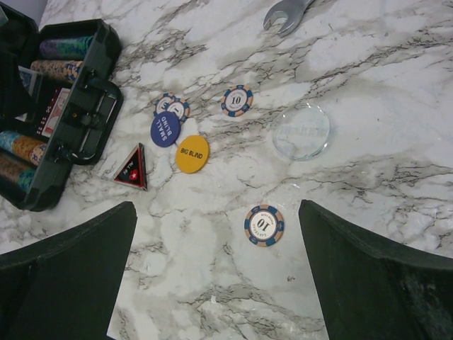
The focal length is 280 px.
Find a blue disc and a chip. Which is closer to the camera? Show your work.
Blue disc: at (165, 127), depth ≈ 36.1 cm
Chip: at (265, 222), depth ≈ 26.8 cm
Depths: 26.8 < 36.1
Closer to the camera: chip
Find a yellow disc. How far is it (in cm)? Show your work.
Position in the image: (192, 154)
Opposite edges: (192, 135), (192, 173)
Size in pixels = 173 - 135 = 38 px
Actual size ≈ 4.8 cm
Distance = focal length * actual size / size in pixels = 280 * 4.8 / 38 = 35.4 cm
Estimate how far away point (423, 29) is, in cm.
24.6
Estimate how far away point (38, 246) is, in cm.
8.8
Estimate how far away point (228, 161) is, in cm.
31.0
